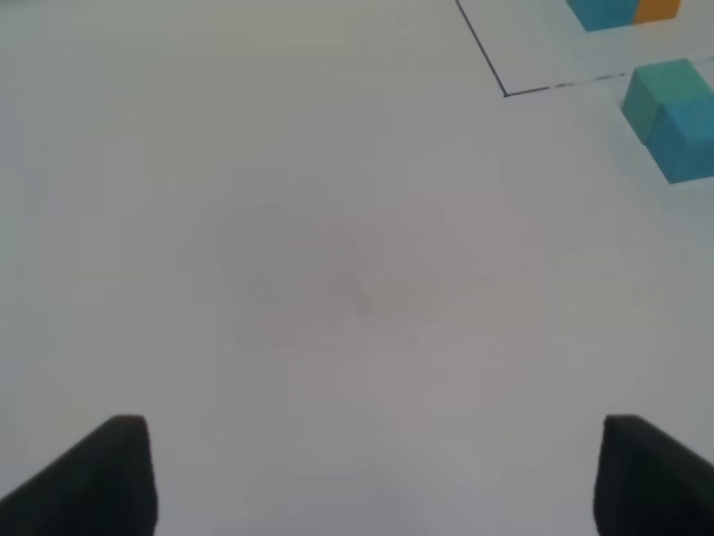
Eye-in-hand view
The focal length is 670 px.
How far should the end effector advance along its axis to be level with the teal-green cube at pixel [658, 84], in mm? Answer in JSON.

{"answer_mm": 390}

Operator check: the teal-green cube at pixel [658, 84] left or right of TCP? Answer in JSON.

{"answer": "right"}

